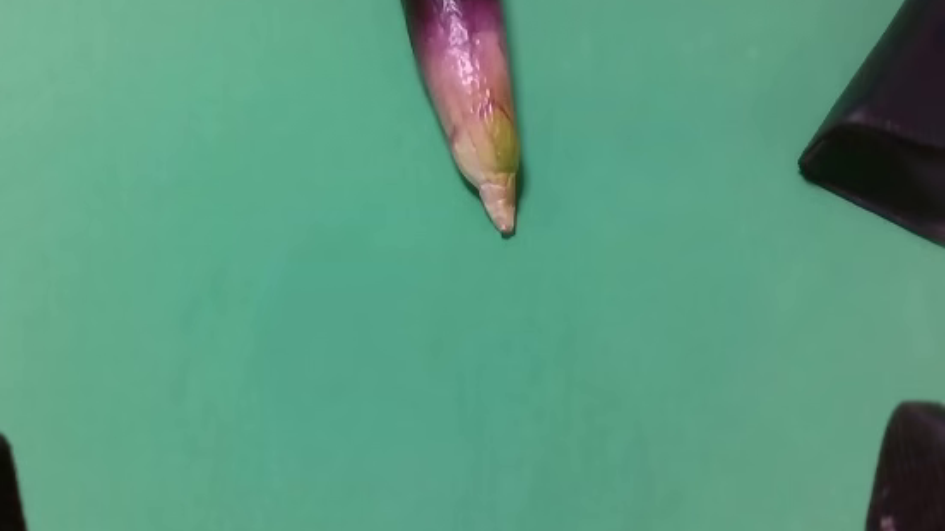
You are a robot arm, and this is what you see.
Query: What's the remaining forward stroke to the eggplant @ (457, 29), in inches?
Result: Approx. 12.1 in.
Query: The eggplant @ (457, 29) on the left side of the tool? True or false?
Result: False.
